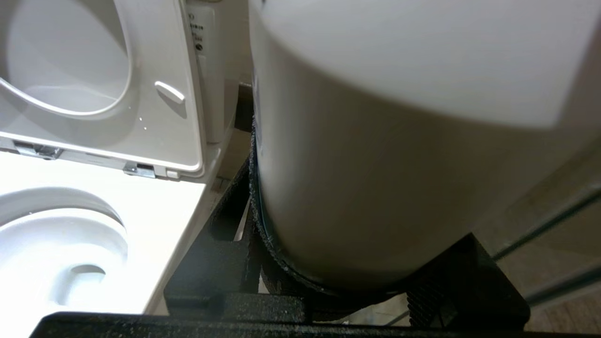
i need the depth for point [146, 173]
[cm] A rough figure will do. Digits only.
53
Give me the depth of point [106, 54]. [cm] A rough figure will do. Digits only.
43
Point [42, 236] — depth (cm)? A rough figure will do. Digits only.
55
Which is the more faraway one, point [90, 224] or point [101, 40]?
point [90, 224]
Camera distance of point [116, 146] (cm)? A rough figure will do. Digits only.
50
